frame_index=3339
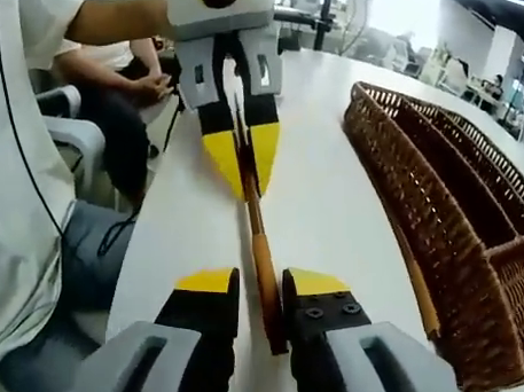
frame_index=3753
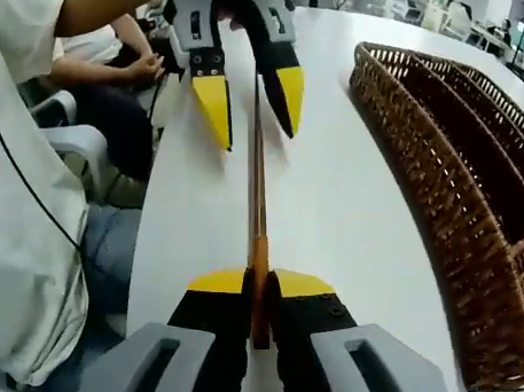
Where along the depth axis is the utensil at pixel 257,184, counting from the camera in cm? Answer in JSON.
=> {"answer_cm": 15.8}
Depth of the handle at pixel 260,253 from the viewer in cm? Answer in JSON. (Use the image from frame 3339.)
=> {"answer_cm": 12.8}
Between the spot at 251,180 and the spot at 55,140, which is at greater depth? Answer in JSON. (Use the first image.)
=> {"answer": "spot at 55,140"}
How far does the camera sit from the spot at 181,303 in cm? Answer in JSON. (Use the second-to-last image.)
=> {"answer_cm": 7.9}
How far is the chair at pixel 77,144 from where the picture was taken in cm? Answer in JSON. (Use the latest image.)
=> {"answer_cm": 35.9}
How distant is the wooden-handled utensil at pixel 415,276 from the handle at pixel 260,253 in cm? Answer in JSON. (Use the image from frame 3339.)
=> {"answer_cm": 10.8}
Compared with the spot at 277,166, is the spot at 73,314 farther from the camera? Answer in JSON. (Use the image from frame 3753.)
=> {"answer": true}
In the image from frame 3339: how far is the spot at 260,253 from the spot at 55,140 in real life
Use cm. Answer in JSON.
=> {"answer_cm": 52.1}
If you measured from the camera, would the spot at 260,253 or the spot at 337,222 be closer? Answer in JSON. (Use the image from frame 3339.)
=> {"answer": "spot at 260,253"}
